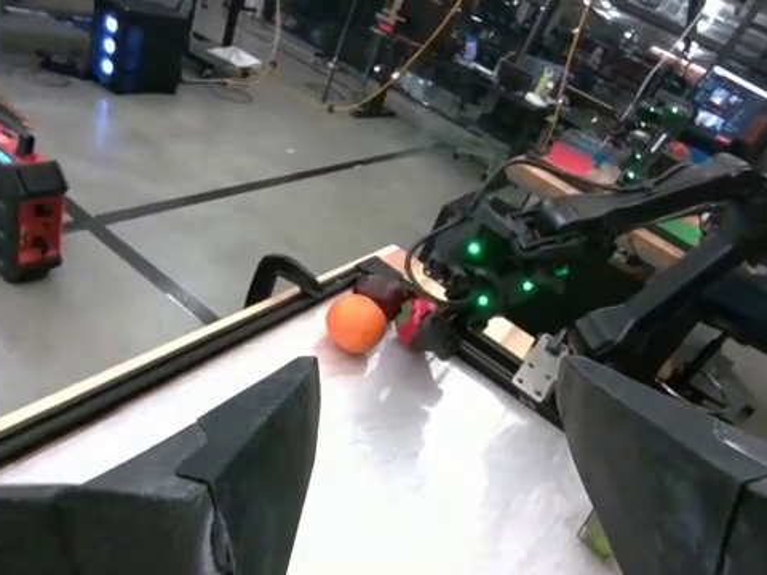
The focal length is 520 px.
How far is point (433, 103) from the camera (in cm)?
491.3
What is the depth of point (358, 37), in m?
4.922
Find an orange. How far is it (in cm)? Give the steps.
Pixel: (357, 318)
Edges: (334, 302), (376, 344)
Apparent size = sqrt((376 - 334)^2 + (344 - 302)^2) = 59 px
Real size ≈ 7.5 cm
Distance from the camera = focal length * real size / apparent size = 520 * 7.5 / 59 = 66.1 cm
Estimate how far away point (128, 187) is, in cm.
234.6
